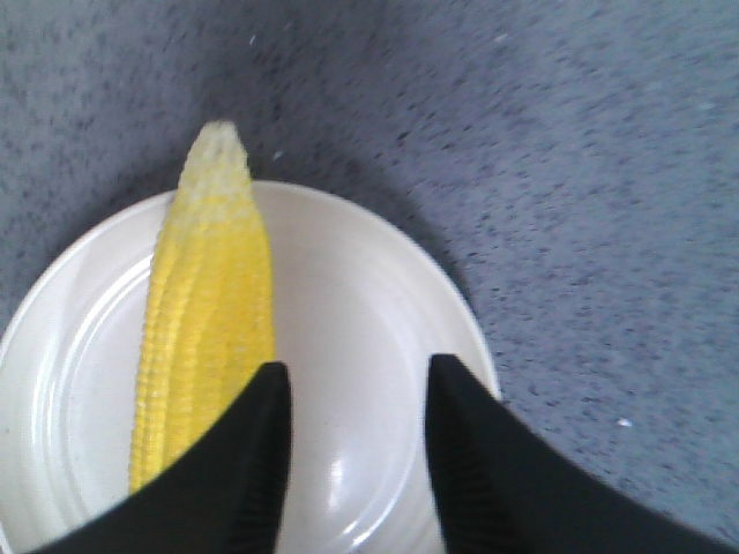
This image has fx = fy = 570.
**Question:** What is the distance between the cream plate at column 346, row 306 and the spot at pixel column 501, row 223, measured point to point in mm? Return JSON.
**Answer:** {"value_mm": 73}

**Question:** What is the distance between the spot at pixel column 678, row 171 and the spot at pixel column 542, row 463, measured point to point in mm? Return JSON.
**Answer:** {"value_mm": 202}

**Question:** What is the distance between the spot at pixel column 380, row 201 and the spot at pixel column 316, row 517, measured point to point in mm? Return JSON.
**Answer:** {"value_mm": 131}

**Question:** What is the distance between the spot at pixel column 560, row 518 and the spot at pixel column 521, row 307, measured point to point in mm? Return JSON.
**Answer:** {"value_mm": 178}

**Question:** What's the camera's distance to the spot at pixel column 560, row 518 in mm? Return JSON.
**Answer:** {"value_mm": 64}

**Question:** Estimate how far from the lens the cream plate at column 346, row 306 is. Measure in mm. Return JSON.
**Answer:** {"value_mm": 226}

**Question:** Need depth of the spot at pixel column 542, row 463 from the camera. Measure in mm. Return JSON.
**Answer:** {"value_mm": 78}

